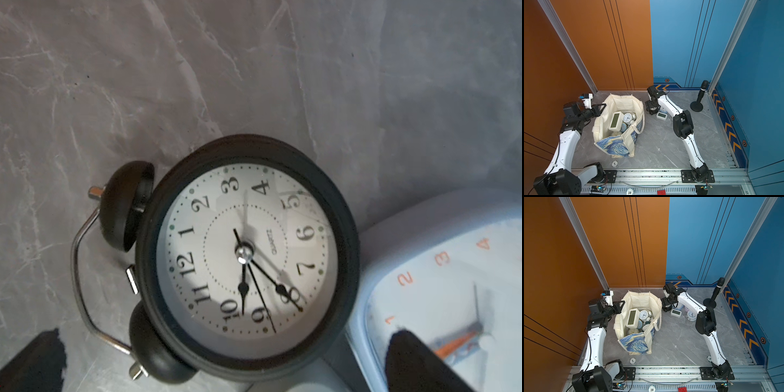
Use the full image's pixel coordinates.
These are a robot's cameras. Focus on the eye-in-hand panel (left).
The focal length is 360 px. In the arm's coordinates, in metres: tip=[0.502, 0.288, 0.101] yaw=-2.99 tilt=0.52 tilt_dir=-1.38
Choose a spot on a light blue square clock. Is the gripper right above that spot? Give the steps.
Light blue square clock: pixel (503, 321)
Going straight down, the gripper lands at: (230, 292)
Error right in the picture ≈ 0.107 m
Error up in the picture ≈ -0.010 m
Picture right, in the arm's axes = (cos(yaw), sin(yaw)) = (cos(-2.99), sin(-2.99)) = (-0.989, -0.151)
Picture up, in the arm's axes = (-sin(yaw), cos(yaw)) = (0.151, -0.989)
Move = error right × picture right + error up × picture up = 0.107 × (-0.989, -0.151) + (-0.010) × (0.151, -0.989) = (-0.107, -0.006) m
New position = tip + move = (0.502, 0.288) + (-0.107, -0.006) = (0.395, 0.282) m
Distance to move = √((-0.107)² + (-0.006)²) = 0.107 m
Lined up (within 0.02 m)? 0.107 ≥ 0.02, so no
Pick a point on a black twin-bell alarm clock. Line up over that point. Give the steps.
Black twin-bell alarm clock: pixel (247, 255)
Going straight down, the gripper lands at: (230, 292)
Error right in the picture ≈ 0.007 m
Error up in the picture ≈ 0.014 m
Picture right, in the arm's axes = (cos(yaw), sin(yaw)) = (cos(-2.99), sin(-2.99)) = (-0.989, -0.151)
Picture up, in the arm's axes = (-sin(yaw), cos(yaw)) = (0.151, -0.989)
Move = error right × picture right + error up × picture up = 0.007 × (-0.989, -0.151) + 0.014 × (0.151, -0.989) = (-0.005, -0.015) m
New position = tip + move = (0.502, 0.288) + (-0.005, -0.015) = (0.497, 0.273) m
Distance to move = √((-0.005)² + (-0.015)²) = 0.016 m
Lined up before the move (within 0.02 m)? 0.016 < 0.02, so yes
